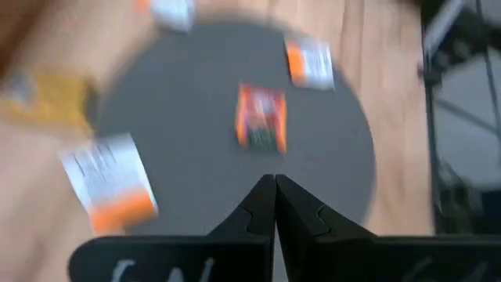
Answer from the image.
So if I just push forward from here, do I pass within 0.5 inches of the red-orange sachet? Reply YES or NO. NO
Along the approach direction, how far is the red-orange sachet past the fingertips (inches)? about 9.1 inches
